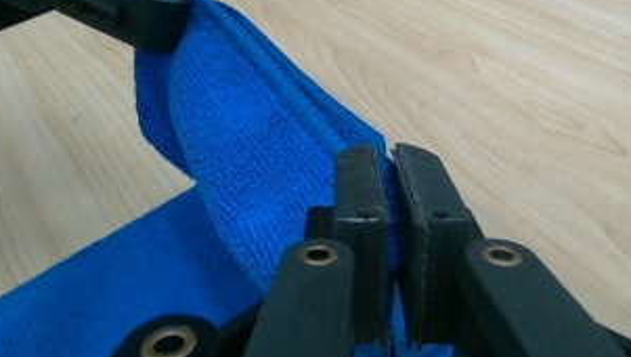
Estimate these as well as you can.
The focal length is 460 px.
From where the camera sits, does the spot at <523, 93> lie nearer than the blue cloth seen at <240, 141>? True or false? false
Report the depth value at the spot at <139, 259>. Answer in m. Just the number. 0.21
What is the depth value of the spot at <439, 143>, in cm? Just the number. 25
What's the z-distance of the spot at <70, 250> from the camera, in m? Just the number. 0.24
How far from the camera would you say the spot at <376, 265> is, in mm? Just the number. 77
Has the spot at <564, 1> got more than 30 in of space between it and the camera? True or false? false
